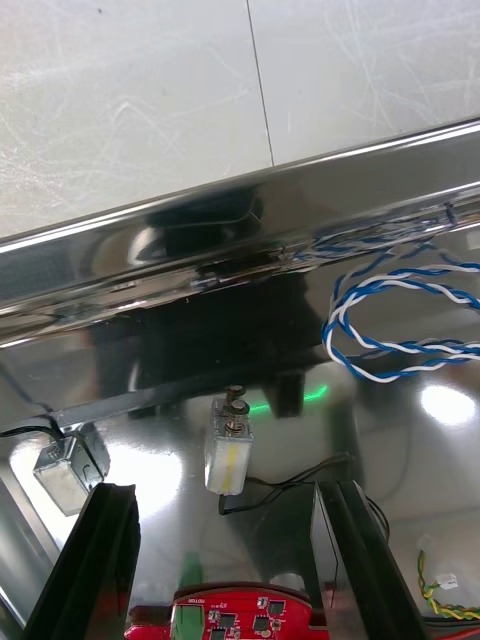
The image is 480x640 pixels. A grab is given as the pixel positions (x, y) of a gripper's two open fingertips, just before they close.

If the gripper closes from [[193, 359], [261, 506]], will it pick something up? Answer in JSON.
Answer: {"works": true}

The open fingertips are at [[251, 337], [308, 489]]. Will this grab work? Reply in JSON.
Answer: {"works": false, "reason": "slips"}

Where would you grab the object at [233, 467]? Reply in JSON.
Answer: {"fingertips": [[171, 438], [282, 442]]}

